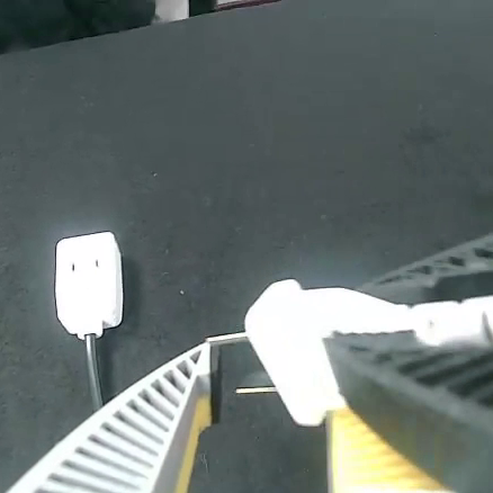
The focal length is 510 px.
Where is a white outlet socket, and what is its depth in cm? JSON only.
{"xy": [88, 280], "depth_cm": 26.8}
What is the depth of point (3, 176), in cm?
34.3
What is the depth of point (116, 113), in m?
0.380
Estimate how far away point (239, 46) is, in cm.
42.8
